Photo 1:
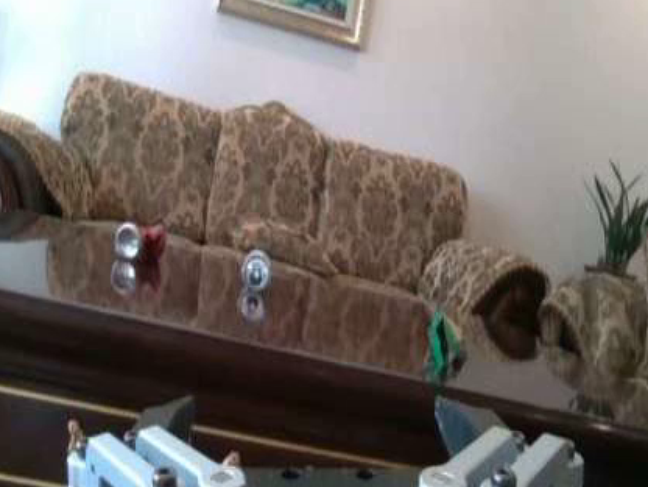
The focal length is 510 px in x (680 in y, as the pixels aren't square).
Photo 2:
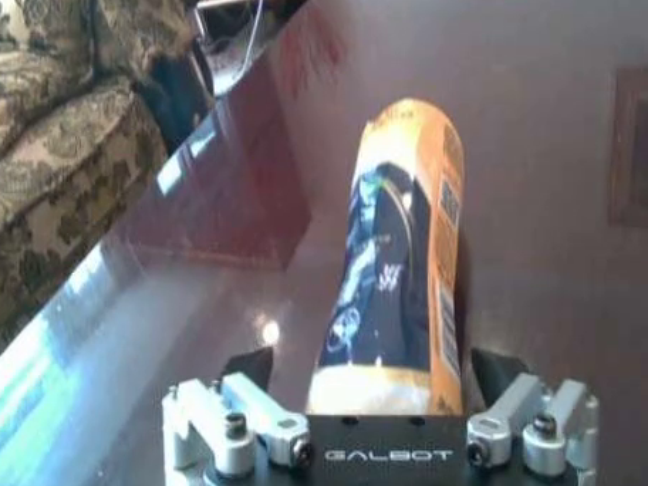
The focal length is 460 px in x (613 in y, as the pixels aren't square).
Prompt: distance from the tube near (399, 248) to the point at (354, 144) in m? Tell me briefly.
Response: About 0.20 m.

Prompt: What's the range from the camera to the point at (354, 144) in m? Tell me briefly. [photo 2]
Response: Roughly 0.39 m from the viewpoint.

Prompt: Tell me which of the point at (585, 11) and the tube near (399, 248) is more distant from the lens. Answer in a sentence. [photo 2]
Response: It's the point at (585, 11).

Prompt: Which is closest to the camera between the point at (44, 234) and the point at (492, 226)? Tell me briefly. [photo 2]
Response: The point at (492, 226), by the look of it.

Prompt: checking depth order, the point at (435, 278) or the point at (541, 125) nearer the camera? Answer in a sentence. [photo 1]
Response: The point at (435, 278) is the nearer one.

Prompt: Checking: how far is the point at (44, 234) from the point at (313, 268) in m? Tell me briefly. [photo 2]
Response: About 0.57 m apart.

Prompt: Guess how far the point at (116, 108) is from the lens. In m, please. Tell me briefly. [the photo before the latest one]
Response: Roughly 2.36 m from the viewpoint.

